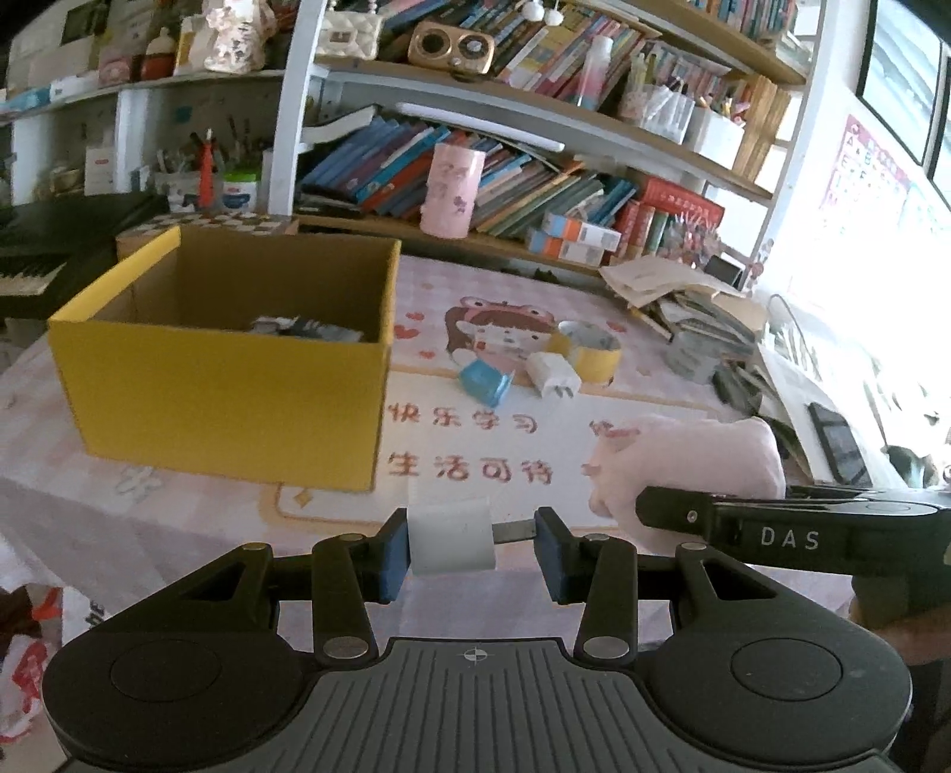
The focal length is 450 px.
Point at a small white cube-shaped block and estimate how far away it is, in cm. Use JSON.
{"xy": [550, 371], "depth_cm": 45.4}
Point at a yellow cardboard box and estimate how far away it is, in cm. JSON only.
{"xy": [166, 377], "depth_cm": 21.8}
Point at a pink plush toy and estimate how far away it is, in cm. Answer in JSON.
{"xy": [701, 455], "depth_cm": 19.0}
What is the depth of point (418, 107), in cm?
61.8
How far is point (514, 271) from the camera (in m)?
0.827
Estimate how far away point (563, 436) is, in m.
0.413
